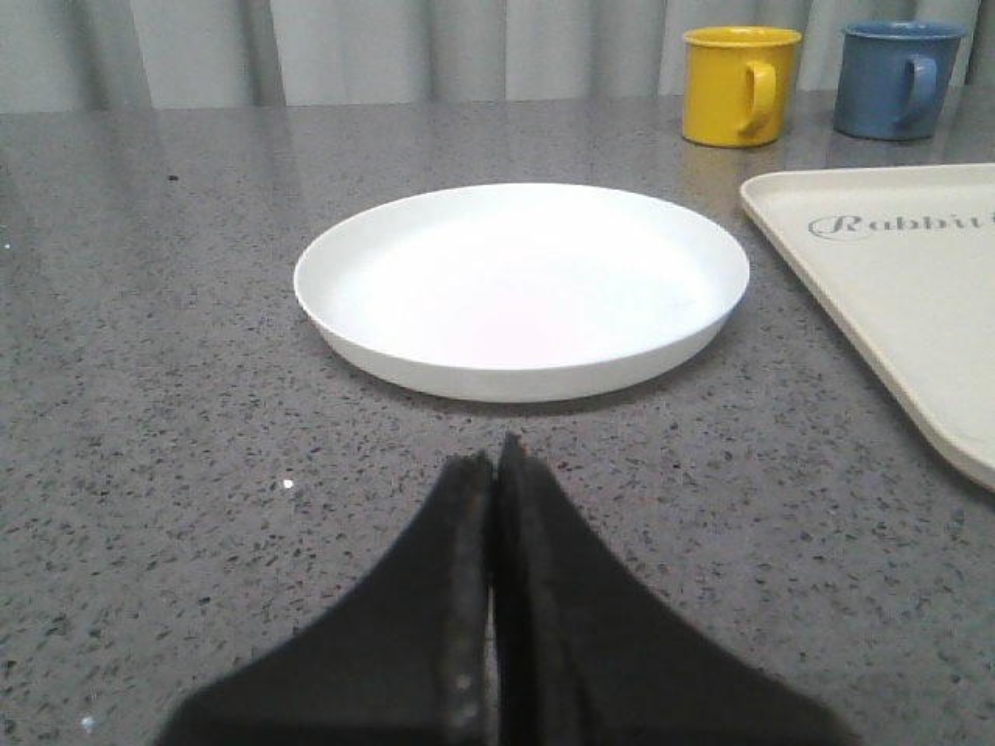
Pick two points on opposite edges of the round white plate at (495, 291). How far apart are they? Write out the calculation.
Actual size ≈ 17.0 cm
Edge pixels: (296, 292), (742, 292)
Size in pixels = 742 - 296 = 446 px
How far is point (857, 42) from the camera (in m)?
0.53
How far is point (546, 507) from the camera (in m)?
0.10
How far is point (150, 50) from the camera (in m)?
0.67
